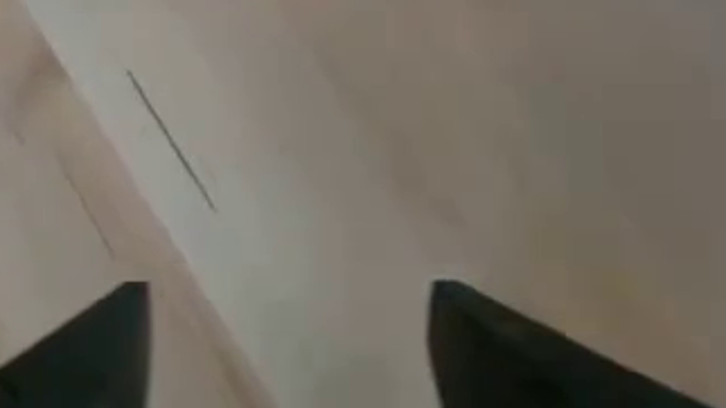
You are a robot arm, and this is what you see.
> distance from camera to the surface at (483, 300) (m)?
Approximately 0.102 meters.
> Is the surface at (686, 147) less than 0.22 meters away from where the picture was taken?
yes
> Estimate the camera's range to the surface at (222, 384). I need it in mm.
It's roughly 137 millimeters from the lens.
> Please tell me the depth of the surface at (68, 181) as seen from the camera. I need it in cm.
Maybe 15.0 centimeters.
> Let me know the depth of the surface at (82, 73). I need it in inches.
Roughly 6.0 inches from the viewpoint.
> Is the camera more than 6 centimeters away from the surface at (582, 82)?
yes
